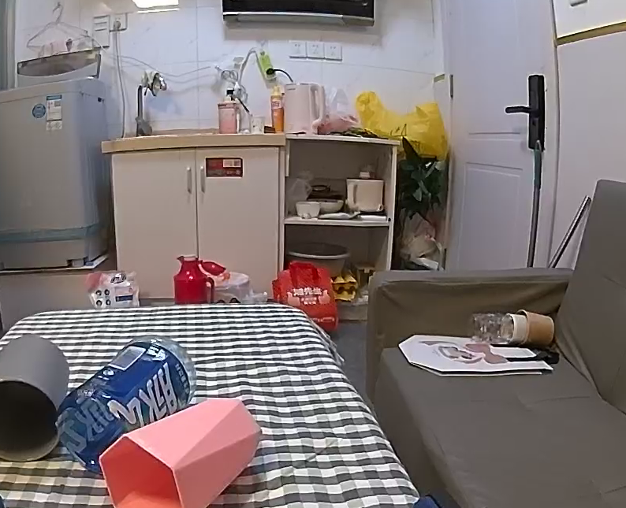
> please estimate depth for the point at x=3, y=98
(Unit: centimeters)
It's 165.4 cm away.
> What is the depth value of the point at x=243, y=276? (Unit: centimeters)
It's 189.2 cm away.
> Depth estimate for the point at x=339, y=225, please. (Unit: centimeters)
That's 210.9 cm.
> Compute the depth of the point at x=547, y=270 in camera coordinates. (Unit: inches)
47.1 in from the camera.
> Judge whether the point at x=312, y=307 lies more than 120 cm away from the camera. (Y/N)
Y
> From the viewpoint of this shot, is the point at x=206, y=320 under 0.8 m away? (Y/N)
Y
